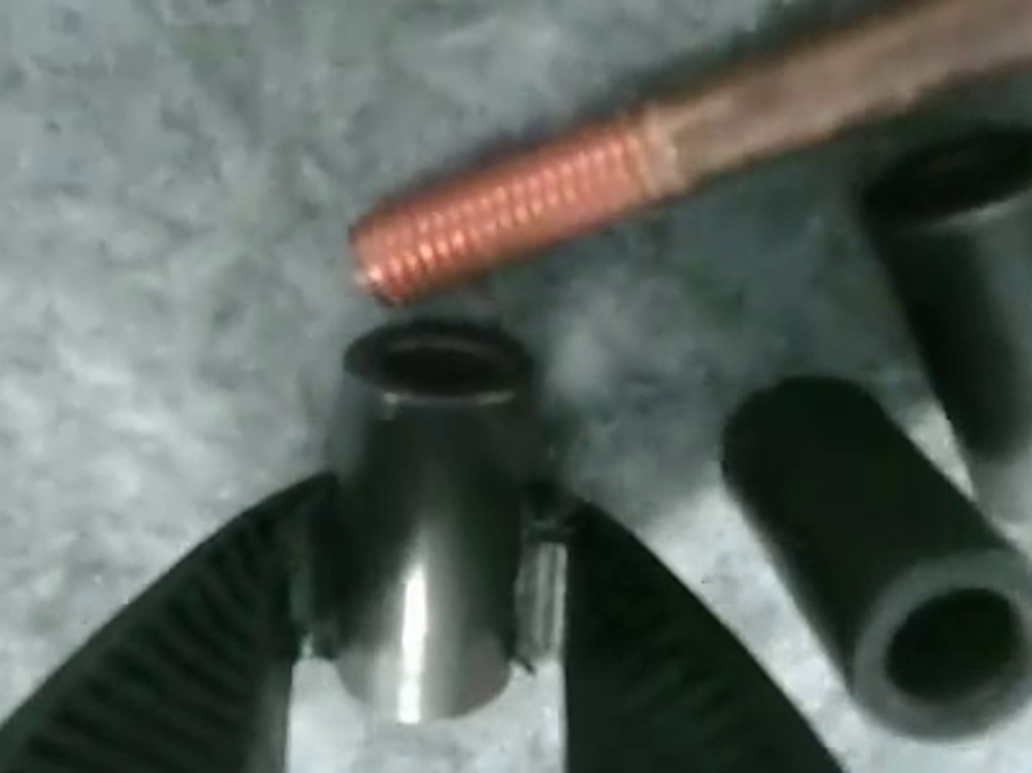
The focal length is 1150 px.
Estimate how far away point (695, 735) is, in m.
0.090
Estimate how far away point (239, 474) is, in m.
0.139
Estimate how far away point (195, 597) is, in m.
0.104
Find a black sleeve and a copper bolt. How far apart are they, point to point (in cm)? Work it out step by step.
Black sleeve: at (428, 477), depth ≈ 11.0 cm
Copper bolt: at (766, 134), depth ≈ 11.2 cm
Offset across the image ≈ 4.6 cm
Depth offset = 11.2 - 11.0 = 0.2 cm
Straight-line distance = sqrt(offset across the image^2 + depth offset^2) = sqrt(4.6^2 + 0.2^2) = 4.6 cm
